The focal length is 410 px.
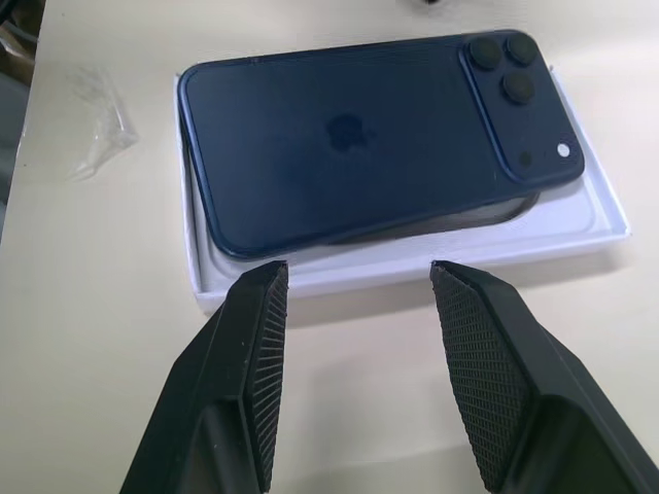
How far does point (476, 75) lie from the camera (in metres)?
0.169

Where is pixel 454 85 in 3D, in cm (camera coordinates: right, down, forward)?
(5.4, -6.7, 16.8)

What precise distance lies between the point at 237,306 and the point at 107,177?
116mm

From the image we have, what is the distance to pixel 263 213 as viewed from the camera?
0.452 feet

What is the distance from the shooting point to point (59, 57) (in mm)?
179

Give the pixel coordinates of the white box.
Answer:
(407, 257)

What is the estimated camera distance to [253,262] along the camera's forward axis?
0.141 m

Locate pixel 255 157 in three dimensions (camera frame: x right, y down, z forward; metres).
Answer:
(-0.024, -0.032, 0.144)

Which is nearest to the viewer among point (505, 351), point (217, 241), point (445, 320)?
point (505, 351)

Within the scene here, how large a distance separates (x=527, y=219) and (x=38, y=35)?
0.232 meters

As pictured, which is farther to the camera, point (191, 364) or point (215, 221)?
point (215, 221)

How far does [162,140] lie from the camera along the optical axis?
165mm

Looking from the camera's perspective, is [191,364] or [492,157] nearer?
[191,364]

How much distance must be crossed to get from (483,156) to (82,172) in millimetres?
157

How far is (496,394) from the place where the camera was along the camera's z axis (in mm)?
65

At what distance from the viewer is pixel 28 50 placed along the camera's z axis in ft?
0.586

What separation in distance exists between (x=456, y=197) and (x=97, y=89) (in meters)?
0.157

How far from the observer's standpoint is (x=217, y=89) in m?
0.152
